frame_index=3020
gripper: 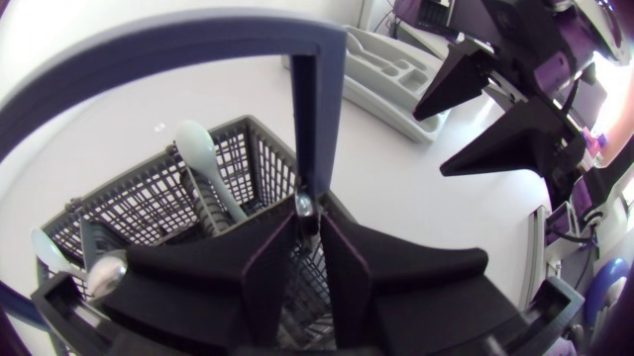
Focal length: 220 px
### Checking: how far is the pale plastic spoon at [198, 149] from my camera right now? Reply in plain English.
Looks like 129 millimetres.

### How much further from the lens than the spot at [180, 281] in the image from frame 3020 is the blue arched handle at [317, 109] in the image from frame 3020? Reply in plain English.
Roughly 43 millimetres.

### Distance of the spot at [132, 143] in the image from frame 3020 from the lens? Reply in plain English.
It's about 281 millimetres away.

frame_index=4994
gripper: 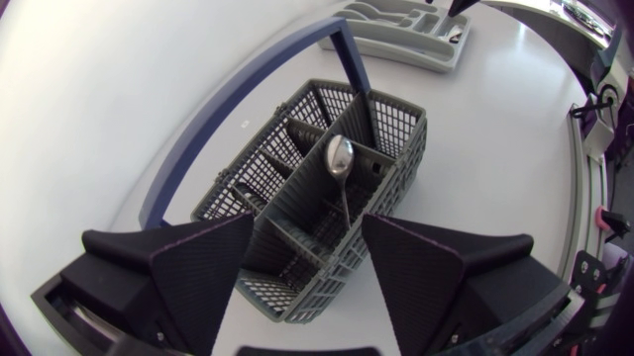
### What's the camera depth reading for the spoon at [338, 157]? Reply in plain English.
The spoon at [338, 157] sits about 202 millimetres away.

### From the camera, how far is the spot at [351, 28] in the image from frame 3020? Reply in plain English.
The camera is 551 millimetres from the spot at [351, 28] in the image from frame 3020.

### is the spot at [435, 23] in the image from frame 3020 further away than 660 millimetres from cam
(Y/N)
Y

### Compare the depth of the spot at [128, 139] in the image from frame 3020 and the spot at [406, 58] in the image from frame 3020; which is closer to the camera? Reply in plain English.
The spot at [128, 139] in the image from frame 3020 sits closer.

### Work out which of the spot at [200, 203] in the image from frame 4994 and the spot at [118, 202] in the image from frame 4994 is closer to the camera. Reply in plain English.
The spot at [200, 203] in the image from frame 4994 is nearer.

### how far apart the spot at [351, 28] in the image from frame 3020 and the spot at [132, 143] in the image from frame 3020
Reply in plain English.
Around 597 millimetres, point to point.

